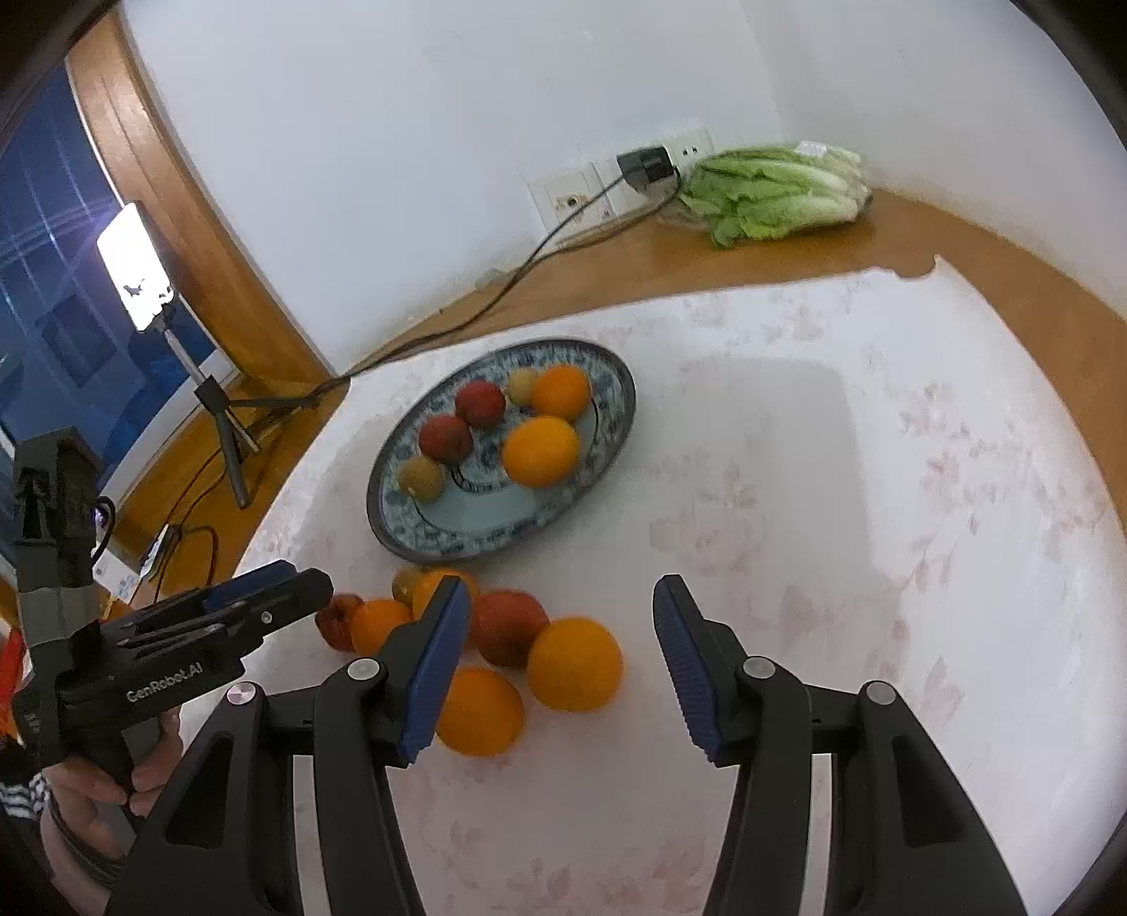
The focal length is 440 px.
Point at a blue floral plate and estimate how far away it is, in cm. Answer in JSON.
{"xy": [483, 513], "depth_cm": 22.8}
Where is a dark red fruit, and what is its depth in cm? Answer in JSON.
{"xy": [444, 437], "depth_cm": 24.6}
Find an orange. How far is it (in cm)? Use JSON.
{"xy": [483, 710], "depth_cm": 13.0}
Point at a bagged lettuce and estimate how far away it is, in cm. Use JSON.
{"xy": [753, 192], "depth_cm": 32.5}
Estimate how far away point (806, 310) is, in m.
0.242
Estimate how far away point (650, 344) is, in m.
0.280
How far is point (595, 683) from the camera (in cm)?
13.1
